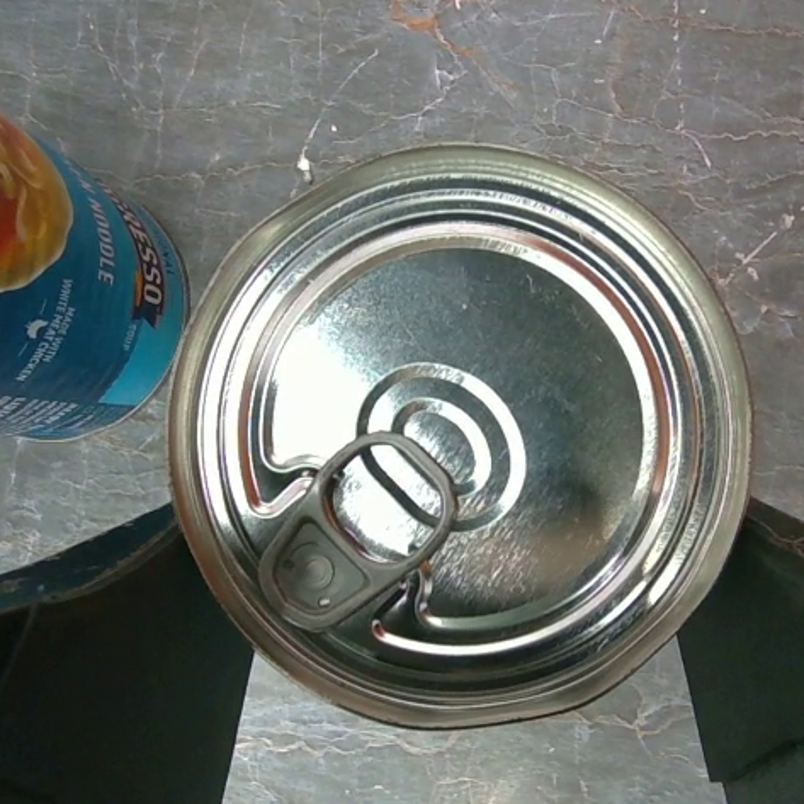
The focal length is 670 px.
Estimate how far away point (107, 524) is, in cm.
20.8
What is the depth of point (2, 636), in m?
0.060
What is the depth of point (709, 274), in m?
0.207
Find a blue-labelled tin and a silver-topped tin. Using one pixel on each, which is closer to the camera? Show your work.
Blue-labelled tin: pixel (56, 281), depth ≈ 14.8 cm
Silver-topped tin: pixel (480, 303), depth ≈ 9.7 cm
Compare the depths: 9.7 < 14.8
Closer: silver-topped tin
